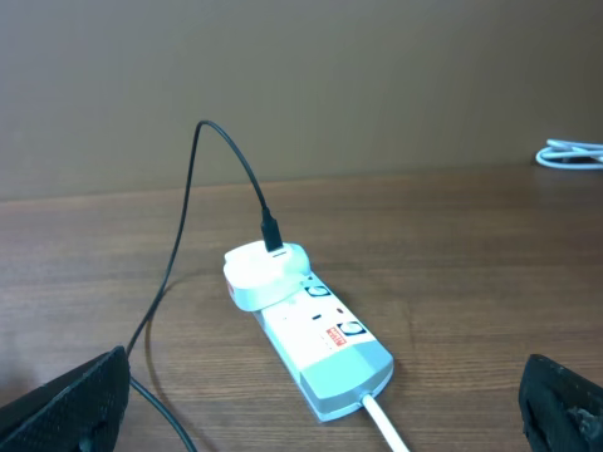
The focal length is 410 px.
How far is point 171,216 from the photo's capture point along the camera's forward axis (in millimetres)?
564

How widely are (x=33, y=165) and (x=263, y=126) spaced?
1.197 feet

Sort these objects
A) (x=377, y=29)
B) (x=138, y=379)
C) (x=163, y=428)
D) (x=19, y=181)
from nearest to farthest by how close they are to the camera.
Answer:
1. (x=163, y=428)
2. (x=138, y=379)
3. (x=377, y=29)
4. (x=19, y=181)

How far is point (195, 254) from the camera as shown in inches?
18.58

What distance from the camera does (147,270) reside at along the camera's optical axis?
454mm

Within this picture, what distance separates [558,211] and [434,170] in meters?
0.188

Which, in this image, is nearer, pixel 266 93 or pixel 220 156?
pixel 266 93

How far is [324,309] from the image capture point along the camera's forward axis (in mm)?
331

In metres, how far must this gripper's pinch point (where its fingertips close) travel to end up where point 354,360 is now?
0.196

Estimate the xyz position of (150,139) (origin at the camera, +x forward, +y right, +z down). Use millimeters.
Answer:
(615, -223, -128)

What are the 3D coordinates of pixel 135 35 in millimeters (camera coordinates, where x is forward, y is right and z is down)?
(541, -217, -249)

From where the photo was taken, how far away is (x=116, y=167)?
0.642 metres

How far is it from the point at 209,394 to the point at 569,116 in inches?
23.24

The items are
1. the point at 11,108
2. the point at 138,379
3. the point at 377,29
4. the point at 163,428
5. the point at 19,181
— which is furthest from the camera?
the point at 19,181

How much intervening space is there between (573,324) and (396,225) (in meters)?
0.212

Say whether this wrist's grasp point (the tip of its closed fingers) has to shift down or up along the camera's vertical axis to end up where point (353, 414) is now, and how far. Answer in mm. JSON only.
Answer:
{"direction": "down", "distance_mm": 92}

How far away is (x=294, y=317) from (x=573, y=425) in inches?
10.24

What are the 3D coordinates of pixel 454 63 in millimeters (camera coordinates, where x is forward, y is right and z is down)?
(533, 205, -218)

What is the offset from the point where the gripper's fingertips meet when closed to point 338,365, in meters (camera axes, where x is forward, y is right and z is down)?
(0.183, 0.020, 0.061)

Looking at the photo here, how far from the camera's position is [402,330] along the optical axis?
1.089 ft

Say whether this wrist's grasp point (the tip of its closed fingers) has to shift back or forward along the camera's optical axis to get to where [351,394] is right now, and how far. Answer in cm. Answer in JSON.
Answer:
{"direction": "forward", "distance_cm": 16.8}

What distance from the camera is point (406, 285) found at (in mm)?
382

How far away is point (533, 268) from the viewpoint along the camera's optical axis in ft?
1.253

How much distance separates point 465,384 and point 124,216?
0.485m

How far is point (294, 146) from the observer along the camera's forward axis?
0.607 metres

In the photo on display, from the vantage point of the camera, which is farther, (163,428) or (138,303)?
(138,303)

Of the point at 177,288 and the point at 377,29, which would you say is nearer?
the point at 177,288
